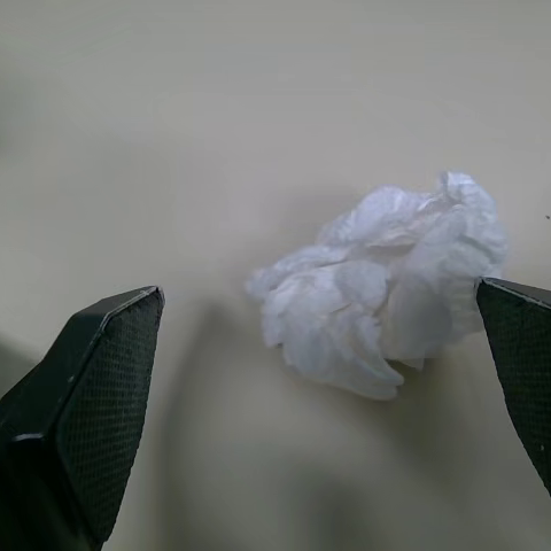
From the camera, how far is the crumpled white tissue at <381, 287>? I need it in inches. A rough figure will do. The camera is 4 in from the crumpled white tissue at <381, 287>.
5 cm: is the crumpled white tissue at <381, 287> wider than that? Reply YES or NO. NO
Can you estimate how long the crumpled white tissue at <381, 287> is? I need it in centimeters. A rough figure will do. I'd say 6 cm.
